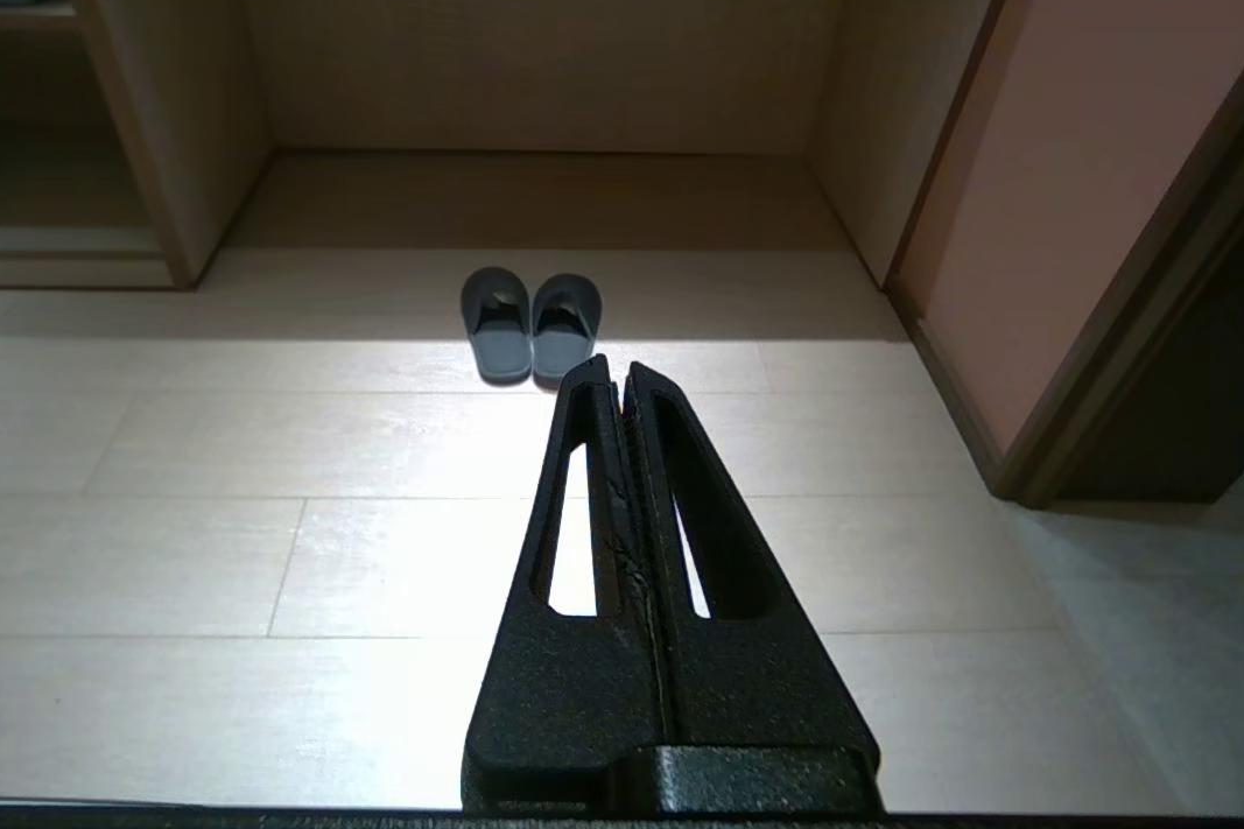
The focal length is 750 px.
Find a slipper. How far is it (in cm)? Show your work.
Pixel: (492, 300)
Opposite edges: (467, 331), (528, 319)
Size in pixels = √((528 - 467)² + (331 - 319)²) = 62 px
Physical size ≈ 9.8 cm
Depth = focal length · physical size / size in pixels = 750 · 9.8 / 62 = 118.5 cm
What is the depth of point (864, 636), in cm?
83.1
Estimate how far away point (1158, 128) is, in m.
0.734
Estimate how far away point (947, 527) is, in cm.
94.2
